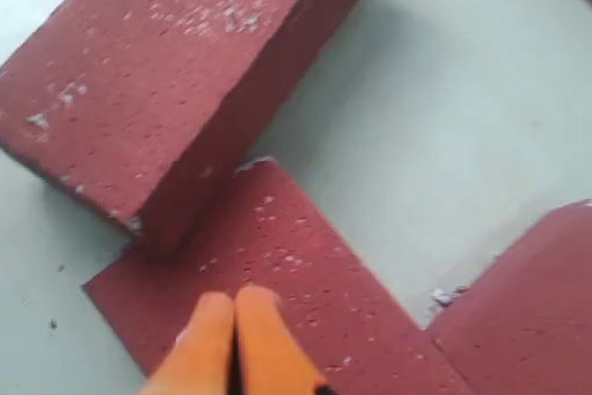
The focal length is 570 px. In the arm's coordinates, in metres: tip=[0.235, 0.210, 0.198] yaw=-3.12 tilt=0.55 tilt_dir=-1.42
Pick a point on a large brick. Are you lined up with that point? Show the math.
Large brick: pixel (526, 336)
Spot straight below the gripper: (258, 307)
Gap right in the image ≈ 0.130 m
Gap up in the image ≈ -0.010 m
Image right, in the arm's axes = (cos(yaw), sin(yaw)) = (cos(-3.12), sin(-3.12)) = (-1.000, -0.022)
Image up, in the arm's axes = (-sin(yaw), cos(yaw)) = (0.022, -1.000)
Move = gap right × image right + gap up × image up = 0.130 × (-1.000, -0.022) + (-0.010) × (0.022, -1.000) = (-0.130, 0.007) m
New position = tip + move = (0.235, 0.210) + (-0.130, 0.007) = (0.105, 0.217) m
Length of the move = √((-0.130)² + 0.007²) = 0.130 m
Lined up (within 0.02 m)? 0.130 ≥ 0.02, so no
